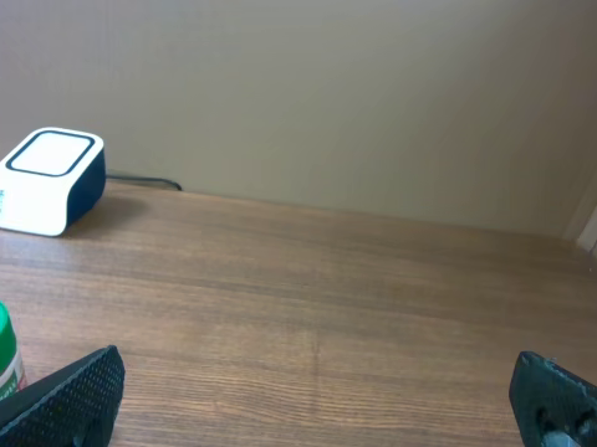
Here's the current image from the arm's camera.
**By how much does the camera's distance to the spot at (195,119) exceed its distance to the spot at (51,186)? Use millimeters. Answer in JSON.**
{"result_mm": 137}

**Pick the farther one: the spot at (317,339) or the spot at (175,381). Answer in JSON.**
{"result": "spot at (317,339)"}

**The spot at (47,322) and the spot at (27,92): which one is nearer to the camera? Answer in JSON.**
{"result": "spot at (47,322)"}

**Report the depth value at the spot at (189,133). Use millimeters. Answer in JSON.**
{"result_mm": 596}

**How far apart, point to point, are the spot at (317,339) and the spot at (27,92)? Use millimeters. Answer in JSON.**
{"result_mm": 521}

